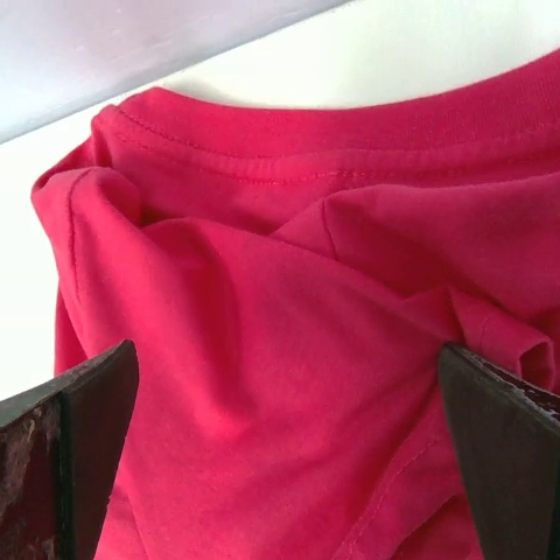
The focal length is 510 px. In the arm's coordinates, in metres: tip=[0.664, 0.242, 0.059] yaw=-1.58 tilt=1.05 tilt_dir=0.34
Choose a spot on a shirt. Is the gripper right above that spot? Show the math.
Shirt: at (292, 244)
Where the gripper would land: (303, 351)
Error right in the image ≈ -0.003 m
Error up in the image ≈ 0.033 m
Image right, in the arm's axes = (cos(yaw), sin(yaw)) = (cos(-1.58), sin(-1.58)) = (-0.009, -1.000)
Image up, in the arm's axes = (-sin(yaw), cos(yaw)) = (1.000, -0.009)
Move = error right × image right + error up × image up = -0.003 × (-0.009, -1.000) + 0.033 × (1.000, -0.009) = (0.033, 0.003) m
Target = tip + move = (0.664, 0.242) + (0.033, 0.003) = (0.697, 0.245) m
Distance to move = √(0.033² + 0.003²) = 0.033 m
Lined up (within 0.02 m)? 0.033 ≥ 0.02, so no
